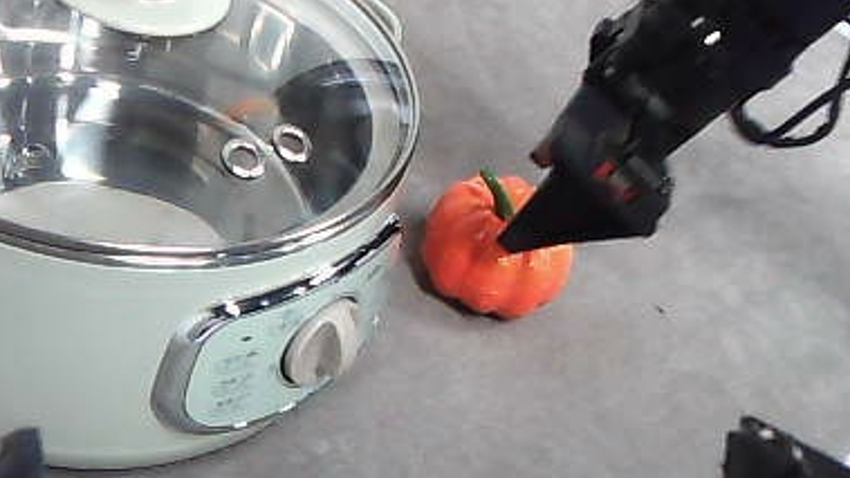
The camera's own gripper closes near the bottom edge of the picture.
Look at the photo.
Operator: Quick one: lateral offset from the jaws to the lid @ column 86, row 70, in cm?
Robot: 14.4 cm left.
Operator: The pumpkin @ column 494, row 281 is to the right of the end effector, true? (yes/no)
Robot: Yes.
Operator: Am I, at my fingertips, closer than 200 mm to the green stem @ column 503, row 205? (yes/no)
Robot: No.
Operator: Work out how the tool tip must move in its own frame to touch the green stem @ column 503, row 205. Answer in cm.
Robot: 6.0 cm right, 9.2 cm down and 39.1 cm forward.
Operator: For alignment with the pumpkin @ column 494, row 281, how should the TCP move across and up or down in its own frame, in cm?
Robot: 5.5 cm right and 13.0 cm down.
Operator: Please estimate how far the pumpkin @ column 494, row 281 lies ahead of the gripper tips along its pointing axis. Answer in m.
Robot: 0.377 m.
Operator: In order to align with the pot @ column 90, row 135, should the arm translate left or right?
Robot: Left.
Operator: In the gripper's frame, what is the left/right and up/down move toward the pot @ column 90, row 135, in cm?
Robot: 14.9 cm left and 5.3 cm down.
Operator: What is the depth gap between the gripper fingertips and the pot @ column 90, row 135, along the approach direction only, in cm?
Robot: 38.4 cm.
